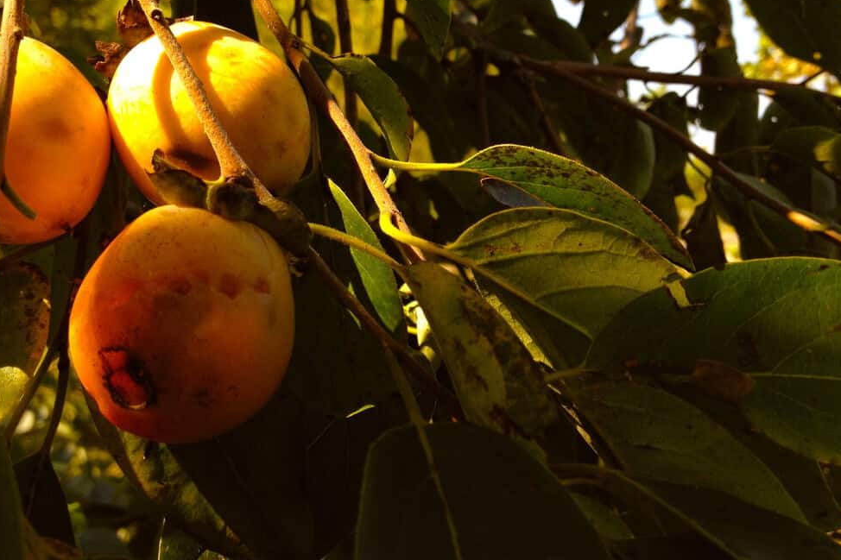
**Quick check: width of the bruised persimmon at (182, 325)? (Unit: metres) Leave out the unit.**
0.058

